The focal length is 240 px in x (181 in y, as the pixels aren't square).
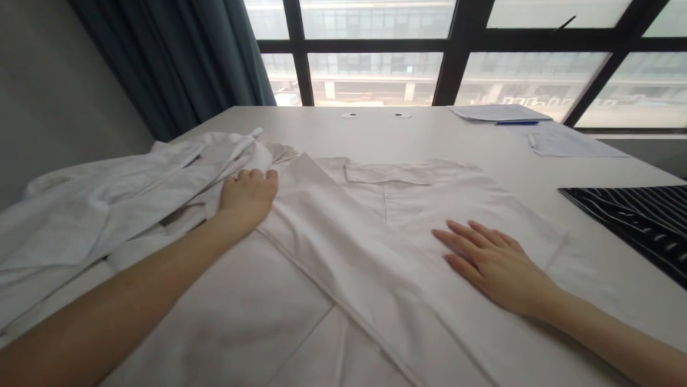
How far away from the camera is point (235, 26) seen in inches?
36.36

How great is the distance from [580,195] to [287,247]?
0.517 m

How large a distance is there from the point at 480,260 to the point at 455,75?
131.7cm

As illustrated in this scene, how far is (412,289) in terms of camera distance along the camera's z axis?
27.3 centimetres

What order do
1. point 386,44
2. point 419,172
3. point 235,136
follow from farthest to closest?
point 386,44 > point 235,136 > point 419,172

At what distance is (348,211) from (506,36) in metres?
1.452

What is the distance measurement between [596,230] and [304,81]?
142.1 centimetres

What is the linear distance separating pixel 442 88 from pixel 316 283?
1386 millimetres

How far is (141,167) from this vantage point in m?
0.448

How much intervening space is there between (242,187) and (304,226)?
11.9cm

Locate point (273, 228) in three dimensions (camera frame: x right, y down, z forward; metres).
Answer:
(-0.100, 0.066, 0.366)

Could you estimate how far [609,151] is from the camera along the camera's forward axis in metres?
0.565

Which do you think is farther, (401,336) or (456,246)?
(456,246)

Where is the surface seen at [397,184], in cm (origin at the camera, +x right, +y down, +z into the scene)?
(10.8, -2.4, 47.7)

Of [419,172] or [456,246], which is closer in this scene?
[456,246]

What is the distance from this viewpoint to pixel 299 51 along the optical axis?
1.103 metres

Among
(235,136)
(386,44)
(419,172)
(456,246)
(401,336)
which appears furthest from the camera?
(386,44)

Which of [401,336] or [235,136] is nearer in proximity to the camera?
[401,336]

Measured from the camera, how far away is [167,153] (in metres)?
0.505

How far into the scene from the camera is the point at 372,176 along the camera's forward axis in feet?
1.629

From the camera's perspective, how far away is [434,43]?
109.0cm

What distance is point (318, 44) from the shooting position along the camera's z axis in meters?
1.115

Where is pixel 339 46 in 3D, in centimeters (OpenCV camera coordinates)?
(-2.1, -100.5, 113.3)
